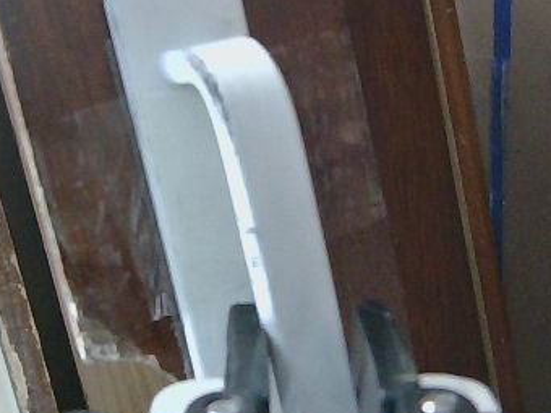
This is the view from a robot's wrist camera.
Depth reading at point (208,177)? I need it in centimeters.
Somewhere near 16 centimeters.
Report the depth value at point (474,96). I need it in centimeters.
Estimated at 32 centimeters.
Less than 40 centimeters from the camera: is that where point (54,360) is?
yes
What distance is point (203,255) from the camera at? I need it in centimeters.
About 16 centimeters from the camera.
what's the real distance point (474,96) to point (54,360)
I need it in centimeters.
It comes to 19 centimeters.
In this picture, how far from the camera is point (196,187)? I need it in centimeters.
It's roughly 16 centimeters from the lens.
